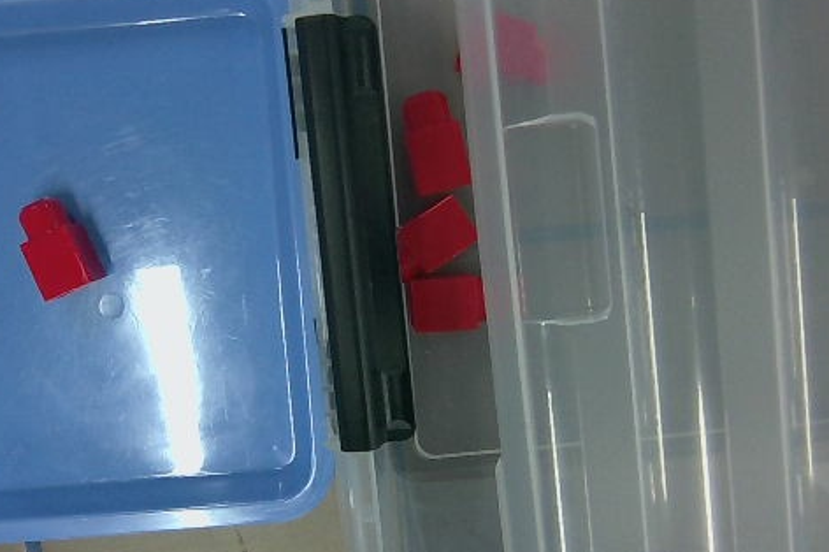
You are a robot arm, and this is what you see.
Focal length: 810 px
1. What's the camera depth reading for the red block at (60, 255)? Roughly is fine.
19 inches
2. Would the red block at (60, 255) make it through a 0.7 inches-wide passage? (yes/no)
no
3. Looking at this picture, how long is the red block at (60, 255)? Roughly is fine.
2 inches
